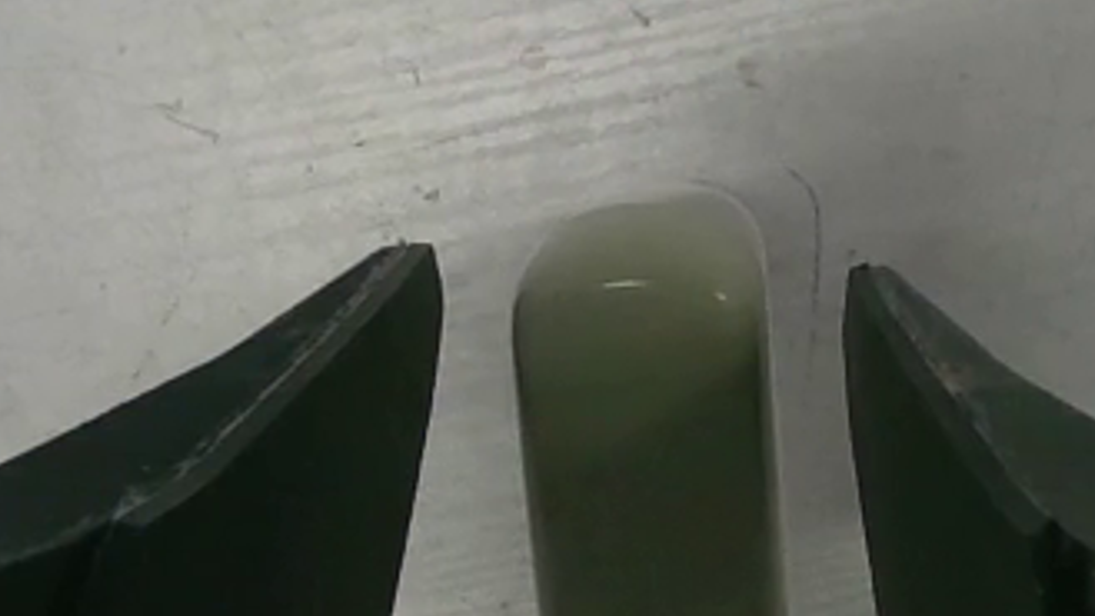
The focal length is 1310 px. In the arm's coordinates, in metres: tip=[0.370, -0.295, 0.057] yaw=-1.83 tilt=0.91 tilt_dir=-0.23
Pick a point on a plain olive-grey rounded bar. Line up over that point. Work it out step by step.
Plain olive-grey rounded bar: at (657, 561)
Spot straight below the gripper: (635, 288)
Offset right in the picture: about 0.003 m
Offset up in the picture: about -0.028 m
Picture right, in the arm's axes = (cos(yaw), sin(yaw)) = (cos(-1.83), sin(-1.83)) = (-0.256, -0.967)
Picture up, in the arm's axes = (-sin(yaw), cos(yaw)) = (0.967, -0.256)
Move = offset right * picture right + offset up * picture up = 0.003 * (-0.256, -0.967) + (-0.028) * (0.967, -0.256) = (-0.028, 0.004) m
New position = tip + move = (0.370, -0.295) + (-0.028, 0.004) = (0.342, -0.291) m
Length of the move = sqrt((-0.028)^2 + 0.004^2) = 0.028 m
Already lined up (within 0.02 m)? 0.028 >= 0.02, so no
